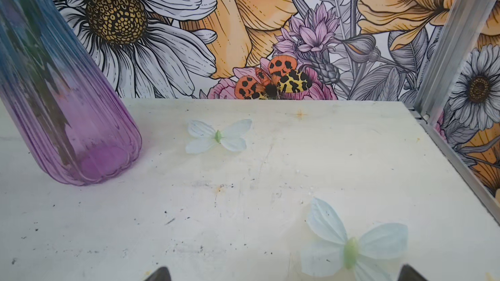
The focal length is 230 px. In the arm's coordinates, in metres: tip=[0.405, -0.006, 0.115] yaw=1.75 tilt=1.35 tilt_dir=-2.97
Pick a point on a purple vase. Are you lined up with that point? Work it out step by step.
Purple vase: pixel (72, 119)
Where the gripper would land if lowered straight down: below the picture
Offset right in the picture ≈ -0.214 m
Offset up in the picture ≈ 0.163 m
Picture right, in the arm's axes = (cos(yaw), sin(yaw)) = (cos(1.75), sin(1.75)) = (-0.178, 0.984)
Picture up, in the arm's axes = (-sin(yaw), cos(yaw)) = (-0.984, -0.178)
Move = offset right × picture right + offset up × picture up = -0.214 × (-0.178, 0.984) + 0.163 × (-0.984, -0.178) = (-0.122, -0.240) m
Target = tip + move = (0.405, -0.006) + (-0.122, -0.240) = (0.283, -0.246) m
Length of the move = √((-0.122)² + (-0.240)²) = 0.269 m
Lined up (within 0.02 m)? 0.269 ≥ 0.02, so no
